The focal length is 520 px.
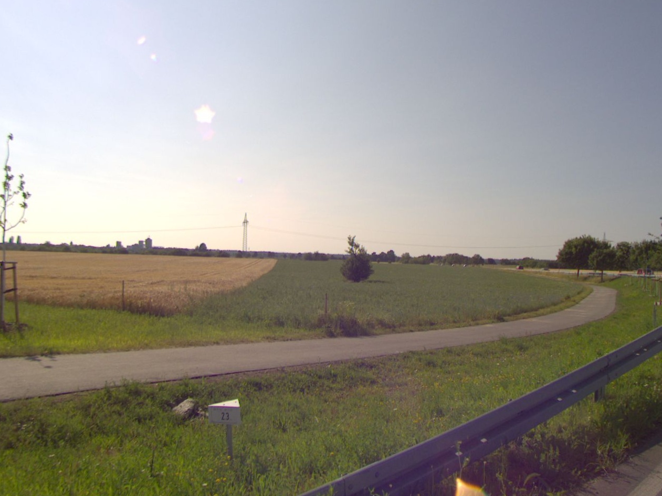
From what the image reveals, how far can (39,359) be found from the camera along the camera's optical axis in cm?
919

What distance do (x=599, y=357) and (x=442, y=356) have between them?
4.58 m

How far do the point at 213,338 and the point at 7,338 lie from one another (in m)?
4.67

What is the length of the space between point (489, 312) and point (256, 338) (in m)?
16.4

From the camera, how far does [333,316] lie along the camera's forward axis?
55.5ft

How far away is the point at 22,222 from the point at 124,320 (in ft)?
14.6

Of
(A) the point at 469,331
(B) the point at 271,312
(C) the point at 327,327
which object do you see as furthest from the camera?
(A) the point at 469,331

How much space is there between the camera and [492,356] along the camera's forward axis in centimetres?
1373

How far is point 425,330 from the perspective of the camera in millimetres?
19466

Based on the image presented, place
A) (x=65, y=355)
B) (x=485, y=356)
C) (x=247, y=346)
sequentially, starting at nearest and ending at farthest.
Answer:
(x=65, y=355) < (x=247, y=346) < (x=485, y=356)

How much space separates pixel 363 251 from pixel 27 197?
65.0 m

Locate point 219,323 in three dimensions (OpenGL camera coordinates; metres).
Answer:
(-3.67, -2.38, -16.84)

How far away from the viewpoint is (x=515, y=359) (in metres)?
12.8

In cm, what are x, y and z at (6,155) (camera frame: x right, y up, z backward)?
(-891, 245, -1382)

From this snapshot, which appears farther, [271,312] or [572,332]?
[572,332]

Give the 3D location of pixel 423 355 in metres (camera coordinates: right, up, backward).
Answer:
(2.12, -2.38, -12.07)

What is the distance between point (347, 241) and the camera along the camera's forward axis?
253 feet

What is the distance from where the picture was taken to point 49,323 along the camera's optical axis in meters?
14.1

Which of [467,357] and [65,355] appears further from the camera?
[467,357]

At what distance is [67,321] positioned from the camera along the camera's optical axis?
15.0 metres

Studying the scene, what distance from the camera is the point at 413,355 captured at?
1221 cm

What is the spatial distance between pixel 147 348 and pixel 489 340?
10362mm

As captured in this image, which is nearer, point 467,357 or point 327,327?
point 467,357
